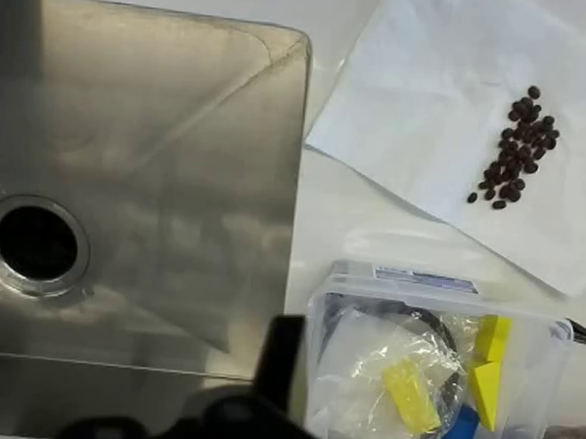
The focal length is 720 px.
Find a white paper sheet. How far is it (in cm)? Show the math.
Pixel: (405, 92)
Endpoints: (460, 231), (575, 30)
Apparent span = sqrt((575 - 460)^2 + (231 - 30)^2) = 232 px
Physical span: about 18.1 cm
Distance = focal length * physical span / apparent span = 720 * 18.1 / 232 = 56.2 cm
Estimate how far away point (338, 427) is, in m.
0.65
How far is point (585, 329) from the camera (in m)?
0.65
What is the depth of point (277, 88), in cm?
56.0
